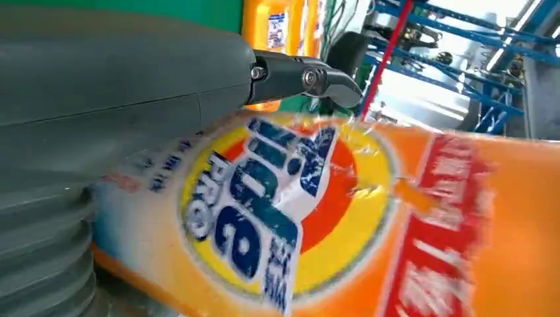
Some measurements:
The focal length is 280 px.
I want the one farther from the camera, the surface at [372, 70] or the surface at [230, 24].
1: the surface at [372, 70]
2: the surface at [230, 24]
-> 1
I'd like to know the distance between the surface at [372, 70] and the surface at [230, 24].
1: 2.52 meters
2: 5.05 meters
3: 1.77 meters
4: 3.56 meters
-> 1
